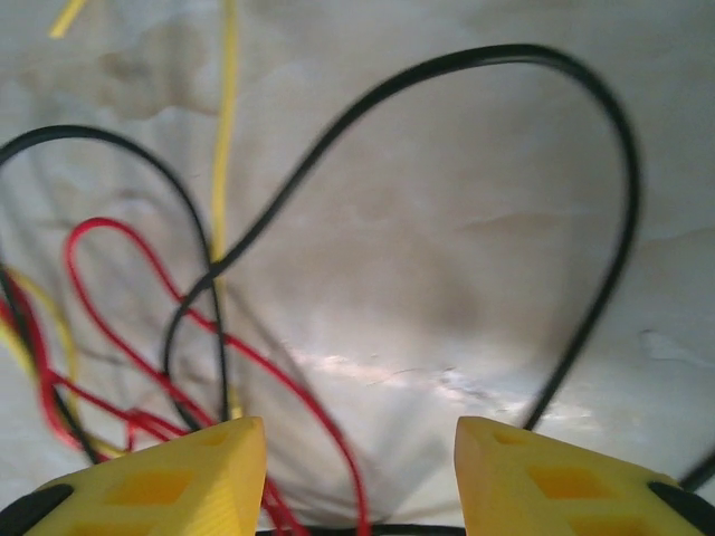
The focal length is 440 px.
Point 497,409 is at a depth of 4.9 inches.
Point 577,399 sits 4.6 inches from the camera.
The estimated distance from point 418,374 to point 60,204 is 5.4 inches.
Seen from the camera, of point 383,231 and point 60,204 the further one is point 60,204.
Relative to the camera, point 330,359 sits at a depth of 5.4 inches.
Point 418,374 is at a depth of 5.1 inches.
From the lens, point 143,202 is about 5.7 inches away.
